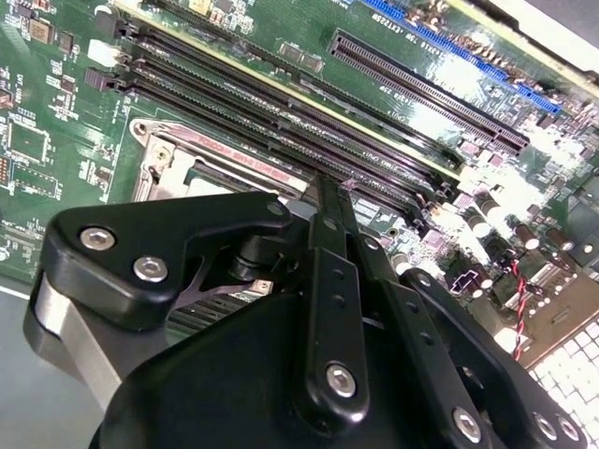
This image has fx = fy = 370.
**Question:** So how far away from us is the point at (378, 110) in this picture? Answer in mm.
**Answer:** Around 153 mm

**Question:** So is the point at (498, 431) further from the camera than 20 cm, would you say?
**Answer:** No

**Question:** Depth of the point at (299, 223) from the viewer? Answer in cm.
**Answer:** Around 11.9 cm

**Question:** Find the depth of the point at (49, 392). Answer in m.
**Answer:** Around 0.176 m

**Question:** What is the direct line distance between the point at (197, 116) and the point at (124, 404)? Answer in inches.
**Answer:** Around 4.8 in

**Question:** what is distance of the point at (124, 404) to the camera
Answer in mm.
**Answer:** Around 53 mm

